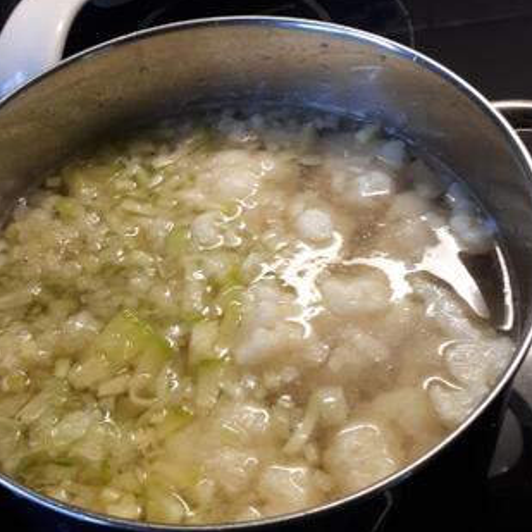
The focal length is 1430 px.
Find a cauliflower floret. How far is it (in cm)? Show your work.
Position in the image: (362, 455)
Edge pixels: (329, 470), (395, 439)
Span in the image = √((395 - 329)² + (470 - 439)²) = 73 px
True span ≈ 2.8 cm
Depth = focal length · true span / span in the image = 1430 · 2.8 / 73 = 54.8 cm
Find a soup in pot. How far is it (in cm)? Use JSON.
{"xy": [231, 317], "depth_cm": 60.0}
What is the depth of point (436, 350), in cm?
58.8
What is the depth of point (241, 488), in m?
0.553
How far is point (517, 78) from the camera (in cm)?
72.0
